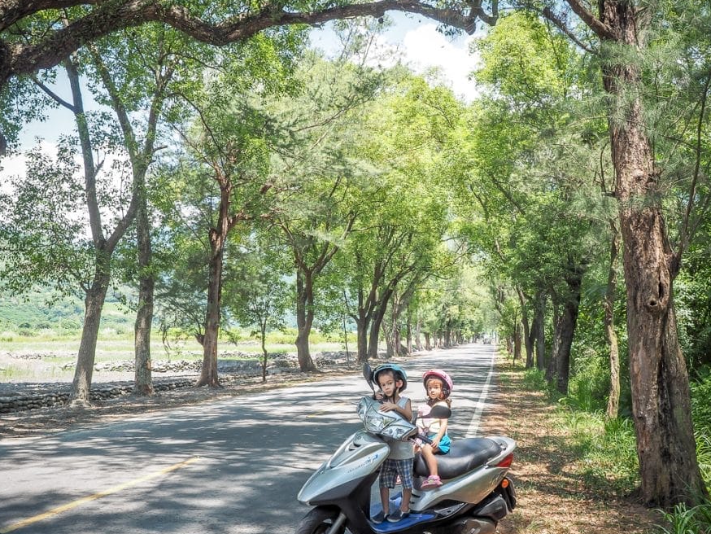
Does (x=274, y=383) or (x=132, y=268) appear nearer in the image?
(x=132, y=268)

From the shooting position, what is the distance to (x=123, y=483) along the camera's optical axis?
23.1 feet

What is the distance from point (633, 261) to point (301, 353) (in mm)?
28760

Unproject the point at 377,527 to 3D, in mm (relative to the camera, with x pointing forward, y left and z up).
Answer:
(4799, -169, -1999)

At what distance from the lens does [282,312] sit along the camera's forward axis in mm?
29736

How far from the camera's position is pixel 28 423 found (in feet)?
44.0

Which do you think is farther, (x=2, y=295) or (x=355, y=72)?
(x=355, y=72)

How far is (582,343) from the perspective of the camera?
1023 inches

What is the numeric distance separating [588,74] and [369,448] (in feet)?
22.3

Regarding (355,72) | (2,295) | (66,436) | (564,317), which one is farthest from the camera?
(355,72)

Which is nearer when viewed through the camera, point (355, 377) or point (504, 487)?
point (504, 487)

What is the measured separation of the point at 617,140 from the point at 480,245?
2411 cm

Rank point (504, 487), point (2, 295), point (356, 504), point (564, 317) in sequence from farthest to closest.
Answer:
point (564, 317)
point (2, 295)
point (504, 487)
point (356, 504)

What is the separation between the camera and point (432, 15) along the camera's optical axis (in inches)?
439

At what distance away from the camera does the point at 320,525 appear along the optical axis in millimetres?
4687

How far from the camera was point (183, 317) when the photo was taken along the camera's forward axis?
29.0m

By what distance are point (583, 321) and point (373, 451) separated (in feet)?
71.6

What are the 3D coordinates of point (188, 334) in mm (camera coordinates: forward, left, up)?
(30338, 8298, -3327)

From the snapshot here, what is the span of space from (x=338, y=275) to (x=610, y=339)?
2700cm

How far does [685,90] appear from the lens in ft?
22.4

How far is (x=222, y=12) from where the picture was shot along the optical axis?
522 inches

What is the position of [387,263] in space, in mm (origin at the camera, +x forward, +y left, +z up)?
(40370, -2081, 245)

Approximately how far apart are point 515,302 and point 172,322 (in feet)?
77.3
